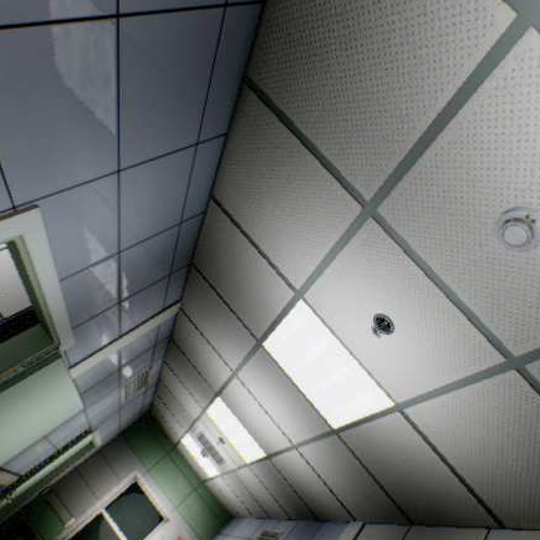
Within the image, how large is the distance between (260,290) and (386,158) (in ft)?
5.42

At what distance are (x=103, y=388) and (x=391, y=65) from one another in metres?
5.14

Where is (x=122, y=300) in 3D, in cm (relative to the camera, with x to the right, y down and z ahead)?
(-121, 25, 350)

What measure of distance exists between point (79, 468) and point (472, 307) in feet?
30.6

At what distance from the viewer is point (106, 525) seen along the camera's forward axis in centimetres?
851

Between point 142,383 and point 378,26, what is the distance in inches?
250

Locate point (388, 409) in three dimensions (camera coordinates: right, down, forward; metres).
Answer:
(0.83, 0.97, 2.69)

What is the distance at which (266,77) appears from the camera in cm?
203

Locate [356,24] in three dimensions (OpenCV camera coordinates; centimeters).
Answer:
(35, -98, 155)

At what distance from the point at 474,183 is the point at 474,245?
28cm

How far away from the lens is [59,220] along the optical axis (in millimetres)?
2160

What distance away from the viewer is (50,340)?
3.27 meters

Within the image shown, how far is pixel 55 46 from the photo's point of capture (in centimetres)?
143

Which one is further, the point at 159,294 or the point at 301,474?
the point at 301,474

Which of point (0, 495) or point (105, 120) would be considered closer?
point (105, 120)

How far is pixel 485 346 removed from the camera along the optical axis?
1820mm

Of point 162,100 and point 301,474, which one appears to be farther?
point 301,474

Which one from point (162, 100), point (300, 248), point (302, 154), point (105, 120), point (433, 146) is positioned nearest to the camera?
point (433, 146)

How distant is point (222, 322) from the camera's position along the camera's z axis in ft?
13.1

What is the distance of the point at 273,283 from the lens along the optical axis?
2.95 m

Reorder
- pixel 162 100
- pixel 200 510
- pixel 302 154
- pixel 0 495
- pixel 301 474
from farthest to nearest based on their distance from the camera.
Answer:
1. pixel 200 510
2. pixel 0 495
3. pixel 301 474
4. pixel 302 154
5. pixel 162 100

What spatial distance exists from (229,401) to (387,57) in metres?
4.40

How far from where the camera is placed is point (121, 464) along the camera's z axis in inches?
353
